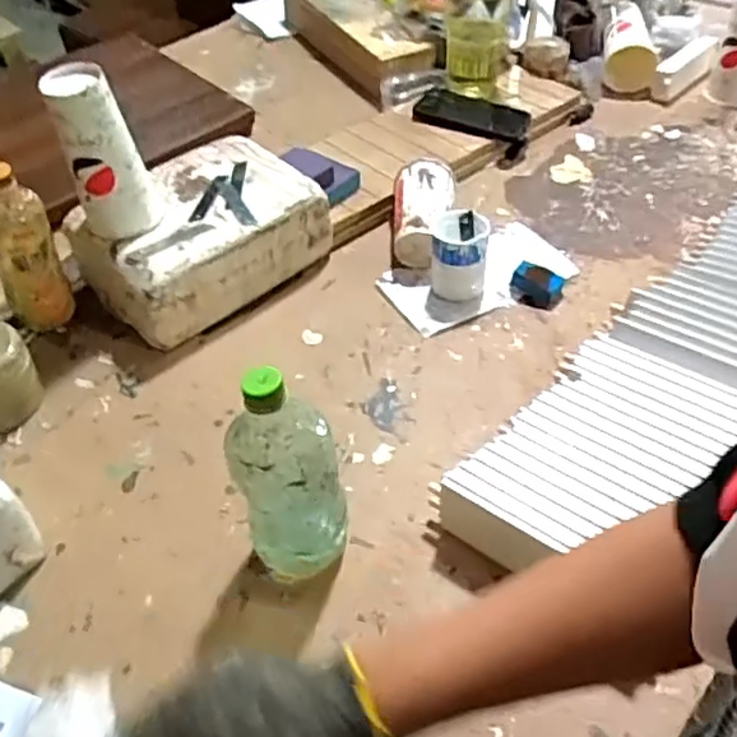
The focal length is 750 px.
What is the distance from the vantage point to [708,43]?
132.1 centimetres

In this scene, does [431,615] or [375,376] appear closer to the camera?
[431,615]

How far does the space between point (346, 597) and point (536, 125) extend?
0.860 metres

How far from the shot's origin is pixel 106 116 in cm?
78.4

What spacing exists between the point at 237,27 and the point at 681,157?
0.932 m

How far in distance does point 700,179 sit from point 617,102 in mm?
303

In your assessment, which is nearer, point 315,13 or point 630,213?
point 630,213

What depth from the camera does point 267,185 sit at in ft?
3.033

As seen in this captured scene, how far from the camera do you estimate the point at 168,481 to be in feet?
2.421

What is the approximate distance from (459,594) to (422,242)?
1.543 ft

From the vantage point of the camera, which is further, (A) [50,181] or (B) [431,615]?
(A) [50,181]

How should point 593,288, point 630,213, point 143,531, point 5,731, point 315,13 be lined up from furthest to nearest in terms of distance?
1. point 315,13
2. point 630,213
3. point 593,288
4. point 143,531
5. point 5,731

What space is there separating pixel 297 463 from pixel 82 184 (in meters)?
0.464

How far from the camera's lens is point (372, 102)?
4.406 ft

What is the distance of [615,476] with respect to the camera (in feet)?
2.051

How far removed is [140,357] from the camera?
86.8cm

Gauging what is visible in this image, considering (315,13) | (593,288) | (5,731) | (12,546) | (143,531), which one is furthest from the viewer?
(315,13)

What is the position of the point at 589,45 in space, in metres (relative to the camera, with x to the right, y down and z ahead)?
(0.404, -0.590, 1.376)

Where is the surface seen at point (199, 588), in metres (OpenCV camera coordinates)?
(-0.145, 0.189, 0.648)

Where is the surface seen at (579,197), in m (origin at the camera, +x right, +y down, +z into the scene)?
(0.305, -0.248, 1.089)

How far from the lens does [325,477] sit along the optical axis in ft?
1.896

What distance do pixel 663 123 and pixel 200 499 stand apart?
101.1 centimetres

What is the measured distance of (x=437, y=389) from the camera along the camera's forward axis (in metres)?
0.803
